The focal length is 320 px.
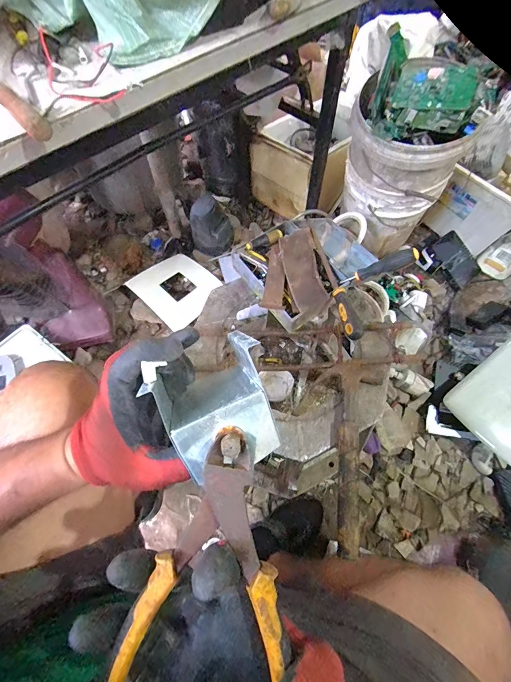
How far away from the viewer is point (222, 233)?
3.679 ft

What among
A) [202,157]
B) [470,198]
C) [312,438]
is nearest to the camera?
[312,438]

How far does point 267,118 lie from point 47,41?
878 mm

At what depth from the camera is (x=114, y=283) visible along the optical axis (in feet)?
3.701

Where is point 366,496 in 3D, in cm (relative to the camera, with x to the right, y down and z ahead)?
(28.6, 40.2, 81.4)

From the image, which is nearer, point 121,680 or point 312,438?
point 121,680

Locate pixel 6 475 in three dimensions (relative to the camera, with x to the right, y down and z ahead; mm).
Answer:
(-210, 114, 267)

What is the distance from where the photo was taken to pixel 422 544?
2.482ft

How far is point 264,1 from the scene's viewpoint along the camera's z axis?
1.698 feet

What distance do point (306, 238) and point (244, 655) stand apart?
63.5cm

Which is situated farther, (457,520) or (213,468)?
(457,520)

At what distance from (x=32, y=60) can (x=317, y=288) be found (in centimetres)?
52.4

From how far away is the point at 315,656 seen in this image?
0.637 feet

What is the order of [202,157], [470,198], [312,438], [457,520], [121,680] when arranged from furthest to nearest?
[202,157] > [470,198] > [457,520] > [312,438] > [121,680]

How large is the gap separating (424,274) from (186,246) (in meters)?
0.873

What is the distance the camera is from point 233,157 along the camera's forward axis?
1184 mm

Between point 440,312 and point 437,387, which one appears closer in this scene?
point 437,387

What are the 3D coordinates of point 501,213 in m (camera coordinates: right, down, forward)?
(0.776, -0.402, 0.993)

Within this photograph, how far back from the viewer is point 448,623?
1.252ft

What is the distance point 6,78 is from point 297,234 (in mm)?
508

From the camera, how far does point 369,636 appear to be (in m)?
0.392

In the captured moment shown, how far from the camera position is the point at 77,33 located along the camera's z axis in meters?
0.452

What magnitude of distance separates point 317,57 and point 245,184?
46.2 centimetres
